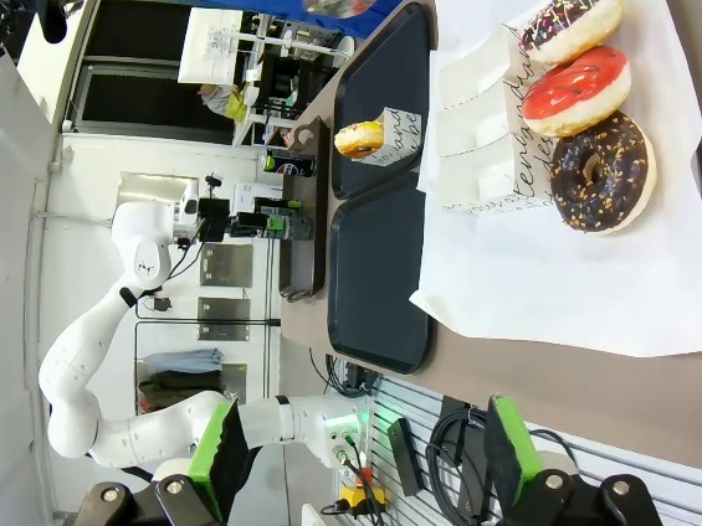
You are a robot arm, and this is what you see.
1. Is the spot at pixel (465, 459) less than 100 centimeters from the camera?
yes
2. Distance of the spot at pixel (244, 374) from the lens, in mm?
4215
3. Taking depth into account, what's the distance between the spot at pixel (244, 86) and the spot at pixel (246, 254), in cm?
166.5
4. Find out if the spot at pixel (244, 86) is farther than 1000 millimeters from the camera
yes
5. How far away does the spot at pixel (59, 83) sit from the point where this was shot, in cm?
328.0
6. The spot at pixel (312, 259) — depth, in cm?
91.7
